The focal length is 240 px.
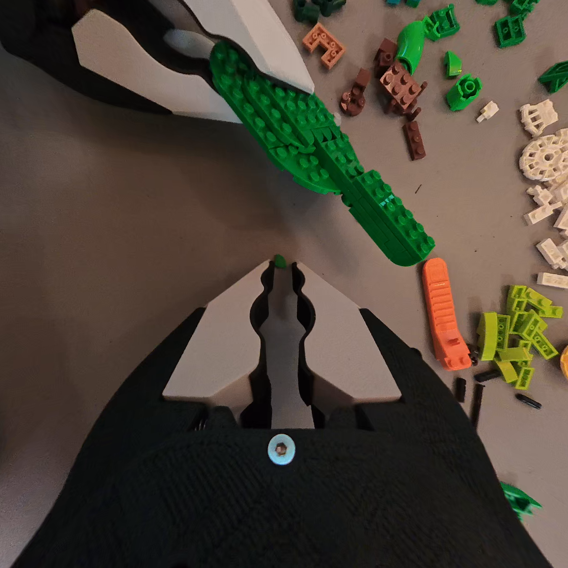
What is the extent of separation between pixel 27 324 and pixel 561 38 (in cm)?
40.2

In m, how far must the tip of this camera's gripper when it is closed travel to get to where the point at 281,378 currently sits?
0.08

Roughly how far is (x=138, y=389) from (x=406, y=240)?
0.12 meters

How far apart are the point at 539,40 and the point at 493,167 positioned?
94 mm

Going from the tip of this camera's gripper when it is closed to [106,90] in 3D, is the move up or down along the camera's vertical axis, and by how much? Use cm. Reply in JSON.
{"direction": "up", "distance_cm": 8.2}

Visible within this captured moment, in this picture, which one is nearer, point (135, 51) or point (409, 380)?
point (409, 380)

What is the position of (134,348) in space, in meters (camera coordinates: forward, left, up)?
(0.151, 0.095, -0.041)

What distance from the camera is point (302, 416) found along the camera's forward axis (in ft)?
0.52

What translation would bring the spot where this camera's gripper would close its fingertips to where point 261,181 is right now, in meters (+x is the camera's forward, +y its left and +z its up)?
(0.002, 0.014, 0.053)

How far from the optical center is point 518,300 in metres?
0.16

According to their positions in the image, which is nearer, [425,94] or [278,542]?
[278,542]

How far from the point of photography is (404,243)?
108mm

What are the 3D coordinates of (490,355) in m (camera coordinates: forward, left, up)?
(0.158, -0.137, -0.047)

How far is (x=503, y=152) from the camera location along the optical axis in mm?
163

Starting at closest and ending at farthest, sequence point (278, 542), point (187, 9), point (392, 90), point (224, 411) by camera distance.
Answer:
point (278, 542) < point (224, 411) < point (187, 9) < point (392, 90)

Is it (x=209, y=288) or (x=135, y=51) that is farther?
(x=209, y=288)

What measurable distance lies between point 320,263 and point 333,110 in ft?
0.33

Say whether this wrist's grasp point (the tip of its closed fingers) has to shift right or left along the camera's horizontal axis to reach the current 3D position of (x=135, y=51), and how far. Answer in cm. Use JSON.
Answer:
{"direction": "left", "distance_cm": 6.4}

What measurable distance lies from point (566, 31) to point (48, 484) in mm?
454

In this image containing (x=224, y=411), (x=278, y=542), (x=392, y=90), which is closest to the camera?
(x=278, y=542)

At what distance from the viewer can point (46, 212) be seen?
0.15 meters

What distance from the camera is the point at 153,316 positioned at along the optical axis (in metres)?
0.15

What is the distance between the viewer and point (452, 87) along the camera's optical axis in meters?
0.15

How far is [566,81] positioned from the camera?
161mm

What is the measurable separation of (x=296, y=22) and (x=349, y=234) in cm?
14.2

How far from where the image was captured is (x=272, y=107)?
108mm

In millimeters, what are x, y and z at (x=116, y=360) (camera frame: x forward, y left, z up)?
(150, 105, -48)
